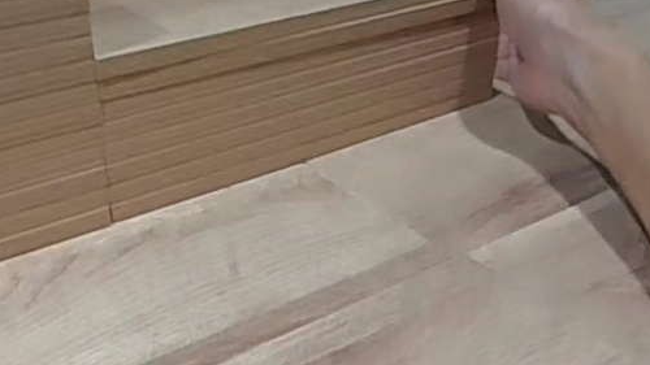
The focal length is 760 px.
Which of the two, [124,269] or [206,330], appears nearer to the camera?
[206,330]

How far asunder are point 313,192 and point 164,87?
109 millimetres

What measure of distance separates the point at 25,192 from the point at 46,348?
93 millimetres

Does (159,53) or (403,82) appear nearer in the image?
(159,53)

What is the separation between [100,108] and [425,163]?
20.8 cm

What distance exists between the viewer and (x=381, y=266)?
38.5 centimetres

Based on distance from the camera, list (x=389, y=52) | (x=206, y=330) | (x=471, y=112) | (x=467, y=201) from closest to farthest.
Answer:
(x=206, y=330)
(x=467, y=201)
(x=389, y=52)
(x=471, y=112)

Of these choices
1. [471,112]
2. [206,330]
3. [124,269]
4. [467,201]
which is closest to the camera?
[206,330]

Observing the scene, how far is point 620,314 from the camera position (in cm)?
35.2

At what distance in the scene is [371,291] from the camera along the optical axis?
1.200 feet

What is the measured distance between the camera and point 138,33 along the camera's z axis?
41.1 cm

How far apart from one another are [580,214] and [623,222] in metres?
0.021

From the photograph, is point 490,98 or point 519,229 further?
point 490,98

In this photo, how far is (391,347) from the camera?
0.327m

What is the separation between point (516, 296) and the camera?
1.177 ft

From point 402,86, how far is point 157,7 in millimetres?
173

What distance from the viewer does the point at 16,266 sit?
0.384 m

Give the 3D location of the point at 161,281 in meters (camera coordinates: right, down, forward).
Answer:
(-0.080, 0.048, 0.371)

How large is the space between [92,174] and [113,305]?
8.2 cm

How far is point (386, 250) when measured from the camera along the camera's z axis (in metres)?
0.398

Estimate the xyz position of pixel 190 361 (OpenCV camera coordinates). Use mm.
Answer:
(-57, 75, 322)

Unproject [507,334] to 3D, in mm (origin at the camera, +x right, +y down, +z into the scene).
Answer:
(76, 63, 334)

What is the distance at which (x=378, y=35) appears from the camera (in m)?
0.486
